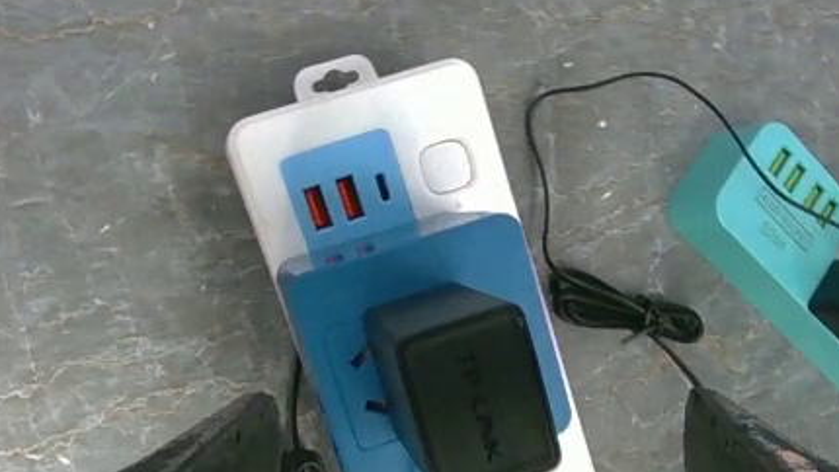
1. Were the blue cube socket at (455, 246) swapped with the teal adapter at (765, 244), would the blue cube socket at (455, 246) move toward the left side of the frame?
no
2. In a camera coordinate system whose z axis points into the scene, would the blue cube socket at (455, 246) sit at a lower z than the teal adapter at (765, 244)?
yes
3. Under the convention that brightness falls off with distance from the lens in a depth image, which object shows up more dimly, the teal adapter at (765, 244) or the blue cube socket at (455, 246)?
the teal adapter
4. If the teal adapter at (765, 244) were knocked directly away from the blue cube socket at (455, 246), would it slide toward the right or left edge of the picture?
right
